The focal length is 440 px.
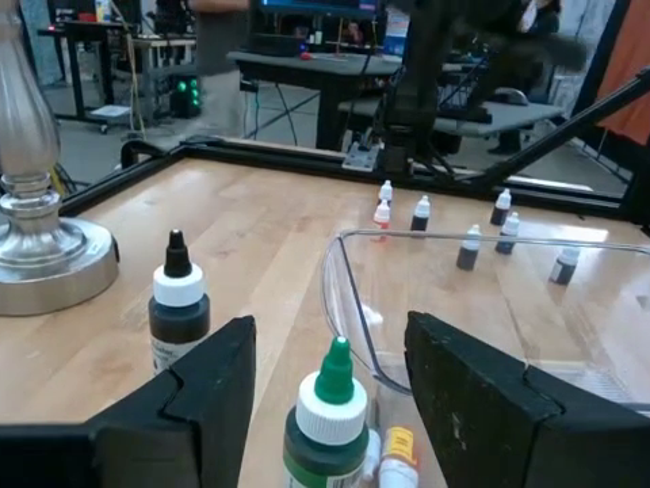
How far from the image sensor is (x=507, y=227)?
60.6cm

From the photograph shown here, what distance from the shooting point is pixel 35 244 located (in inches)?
13.66

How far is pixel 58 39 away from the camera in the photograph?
3.574 m

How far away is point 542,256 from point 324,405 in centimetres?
45.9

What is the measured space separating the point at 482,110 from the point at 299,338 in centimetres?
81.2

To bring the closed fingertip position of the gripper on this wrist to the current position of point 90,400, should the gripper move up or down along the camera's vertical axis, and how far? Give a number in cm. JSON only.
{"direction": "down", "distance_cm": 8.1}

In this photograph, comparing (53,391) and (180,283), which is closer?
(180,283)

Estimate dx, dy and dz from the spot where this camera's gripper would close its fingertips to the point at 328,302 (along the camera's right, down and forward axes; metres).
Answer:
(0.002, 0.034, 0.293)

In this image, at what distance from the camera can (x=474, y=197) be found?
0.713m

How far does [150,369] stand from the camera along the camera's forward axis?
11.76 inches

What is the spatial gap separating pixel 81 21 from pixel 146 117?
0.893m

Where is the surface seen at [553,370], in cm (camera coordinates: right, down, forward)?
(17.4, 9.8, 35.1)

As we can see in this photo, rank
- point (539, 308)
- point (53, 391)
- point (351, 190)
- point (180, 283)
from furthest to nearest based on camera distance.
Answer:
point (351, 190), point (539, 308), point (53, 391), point (180, 283)

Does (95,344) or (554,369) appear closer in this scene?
(95,344)

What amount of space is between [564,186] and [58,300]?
0.760m

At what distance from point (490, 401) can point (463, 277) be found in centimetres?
42.2

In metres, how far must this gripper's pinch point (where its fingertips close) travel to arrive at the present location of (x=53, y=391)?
0.251

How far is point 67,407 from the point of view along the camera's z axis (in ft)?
0.854

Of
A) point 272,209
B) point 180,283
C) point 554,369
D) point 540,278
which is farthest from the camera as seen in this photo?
point 272,209

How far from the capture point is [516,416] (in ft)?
0.210

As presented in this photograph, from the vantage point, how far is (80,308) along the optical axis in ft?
1.148

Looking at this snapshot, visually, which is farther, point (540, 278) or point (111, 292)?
point (540, 278)

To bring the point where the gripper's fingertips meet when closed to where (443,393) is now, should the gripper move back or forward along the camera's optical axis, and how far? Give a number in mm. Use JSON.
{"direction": "back", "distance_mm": 24}

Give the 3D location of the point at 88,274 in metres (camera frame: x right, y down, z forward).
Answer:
(-0.203, 0.026, 0.358)

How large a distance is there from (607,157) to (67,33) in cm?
451.4

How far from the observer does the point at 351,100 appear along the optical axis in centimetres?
106.3

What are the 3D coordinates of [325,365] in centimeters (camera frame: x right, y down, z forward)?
(0.0, 4.6, 16.8)
